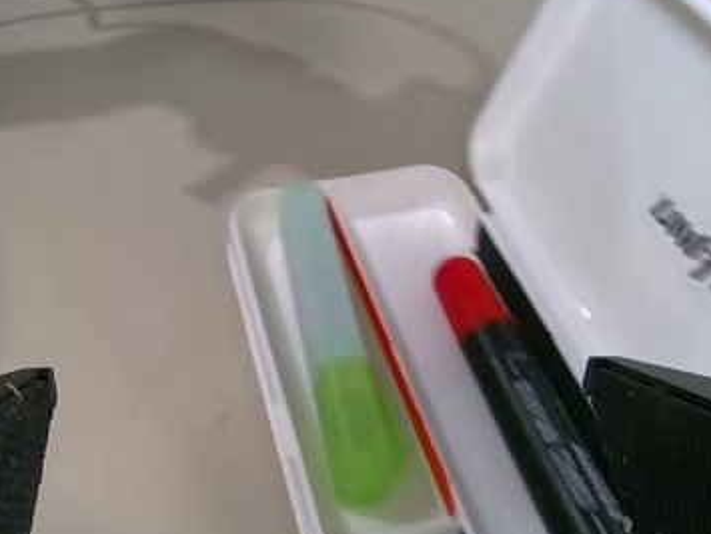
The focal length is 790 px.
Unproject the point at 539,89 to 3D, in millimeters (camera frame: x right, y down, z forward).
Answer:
(60, -58, 272)

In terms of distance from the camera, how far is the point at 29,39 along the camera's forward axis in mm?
386

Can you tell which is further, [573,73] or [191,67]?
[191,67]

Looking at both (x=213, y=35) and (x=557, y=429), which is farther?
(x=213, y=35)

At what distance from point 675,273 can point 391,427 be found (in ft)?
0.281

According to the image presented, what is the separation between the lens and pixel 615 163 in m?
0.241

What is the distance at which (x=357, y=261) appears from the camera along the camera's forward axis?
0.933 ft

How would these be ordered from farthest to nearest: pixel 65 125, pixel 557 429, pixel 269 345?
pixel 65 125, pixel 269 345, pixel 557 429

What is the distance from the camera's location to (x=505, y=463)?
0.230m

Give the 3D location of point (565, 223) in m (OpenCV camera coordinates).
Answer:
(0.065, -0.013, 0.256)

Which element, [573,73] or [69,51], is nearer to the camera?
[573,73]

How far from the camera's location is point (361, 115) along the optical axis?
351mm

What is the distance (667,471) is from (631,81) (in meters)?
0.174

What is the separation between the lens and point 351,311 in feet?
0.778

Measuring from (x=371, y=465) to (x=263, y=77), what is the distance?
0.713ft

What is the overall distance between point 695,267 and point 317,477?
0.379ft

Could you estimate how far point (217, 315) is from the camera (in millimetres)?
267

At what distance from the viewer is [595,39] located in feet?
0.825

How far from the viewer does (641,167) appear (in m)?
0.232

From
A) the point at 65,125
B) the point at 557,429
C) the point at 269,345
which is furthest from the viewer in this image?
the point at 65,125

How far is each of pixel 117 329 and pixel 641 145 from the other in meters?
0.171

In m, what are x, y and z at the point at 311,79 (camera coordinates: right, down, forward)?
(-0.021, -0.086, 0.368)

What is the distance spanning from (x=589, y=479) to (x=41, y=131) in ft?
0.855
